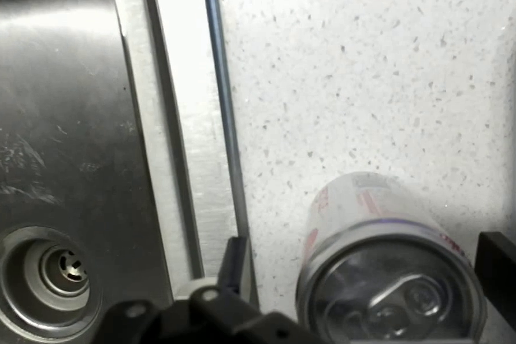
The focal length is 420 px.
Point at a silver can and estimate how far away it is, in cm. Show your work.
Pixel: (383, 260)
Edges: (302, 261), (464, 254)
Apparent size = √((464 − 302)² + (261 − 254)²) = 162 px
Real size ≈ 5.0 cm
Distance from the camera = focal length × real size ÷ apparent size = 420 × 5.0 ÷ 162 = 13.0 cm
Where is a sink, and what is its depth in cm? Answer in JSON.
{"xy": [72, 144], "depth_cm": 34.7}
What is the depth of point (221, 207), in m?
0.224
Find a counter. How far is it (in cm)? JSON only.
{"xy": [372, 103], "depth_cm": 21.6}
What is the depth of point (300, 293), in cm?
13.5
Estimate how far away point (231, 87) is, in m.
0.220
